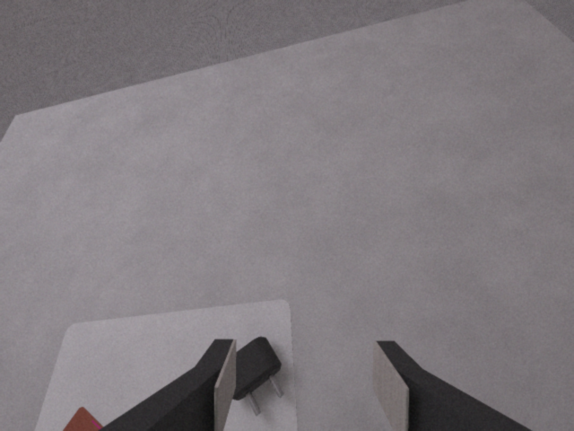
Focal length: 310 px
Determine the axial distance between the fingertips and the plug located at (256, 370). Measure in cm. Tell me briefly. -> Roughly 6.9 cm ahead of the tips.
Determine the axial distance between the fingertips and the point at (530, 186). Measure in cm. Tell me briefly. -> Roughly 12.6 cm ahead of the tips.
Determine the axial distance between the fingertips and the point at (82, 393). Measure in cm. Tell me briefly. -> Roughly 10.3 cm ahead of the tips.
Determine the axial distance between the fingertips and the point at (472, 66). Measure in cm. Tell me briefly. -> Roughly 22.1 cm ahead of the tips.
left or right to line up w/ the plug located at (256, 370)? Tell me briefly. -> left
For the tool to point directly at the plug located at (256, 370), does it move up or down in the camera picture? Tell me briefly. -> Looks like down.
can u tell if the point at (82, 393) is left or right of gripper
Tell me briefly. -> Hmm, left.
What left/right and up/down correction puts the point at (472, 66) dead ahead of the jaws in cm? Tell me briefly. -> Just 21.0 cm to the right and 23.9 cm up.
